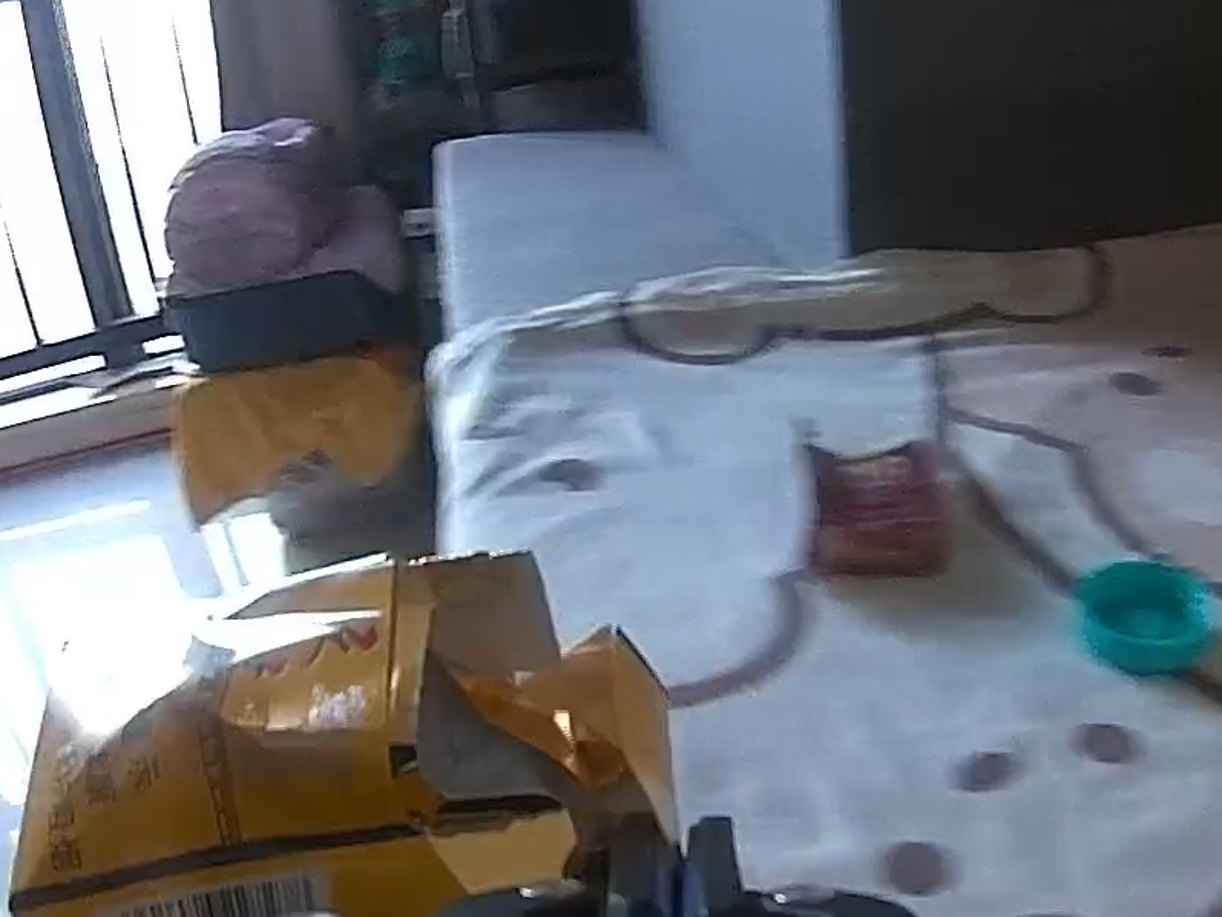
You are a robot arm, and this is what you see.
[INFO] range to the small round teal cap: 0.392 meters.
[INFO] the flat reddish packet grasp width: 0.054 meters.
[INFO] deeper object, the flat reddish packet vs the crushed yellow carton: The flat reddish packet.
